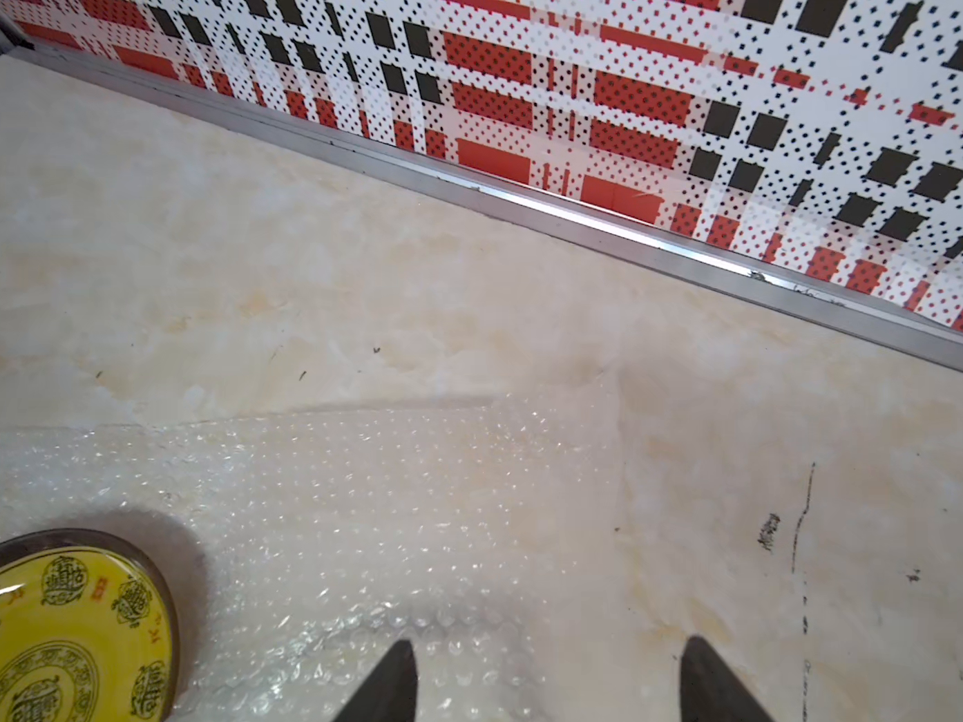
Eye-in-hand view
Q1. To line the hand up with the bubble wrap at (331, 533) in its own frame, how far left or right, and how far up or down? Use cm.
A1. 11.7 cm left and 8.6 cm down.

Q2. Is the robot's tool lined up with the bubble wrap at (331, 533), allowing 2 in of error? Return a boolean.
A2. False

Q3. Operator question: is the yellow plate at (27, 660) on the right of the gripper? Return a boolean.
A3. False

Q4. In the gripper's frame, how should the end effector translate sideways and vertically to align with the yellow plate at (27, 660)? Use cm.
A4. 25.4 cm left and 11.9 cm down.

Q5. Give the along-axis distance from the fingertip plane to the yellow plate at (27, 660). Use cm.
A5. 8.8 cm.

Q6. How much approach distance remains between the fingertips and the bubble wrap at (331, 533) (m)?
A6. 0.138 m.

